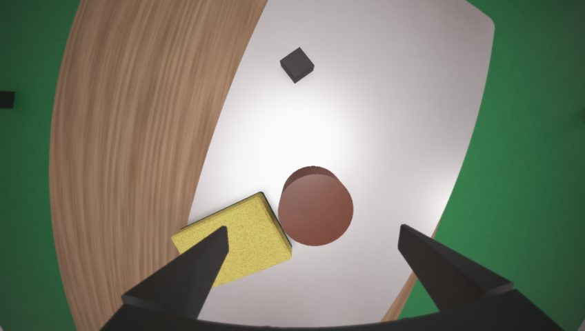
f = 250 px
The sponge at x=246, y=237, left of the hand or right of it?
Left.
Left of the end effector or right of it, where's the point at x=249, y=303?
Left.
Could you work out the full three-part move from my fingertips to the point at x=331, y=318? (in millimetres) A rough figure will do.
Right: 33 millimetres, down: 164 millimetres, forward: 112 millimetres.
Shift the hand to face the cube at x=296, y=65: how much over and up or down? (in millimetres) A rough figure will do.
Left: 10 millimetres, up: 115 millimetres.
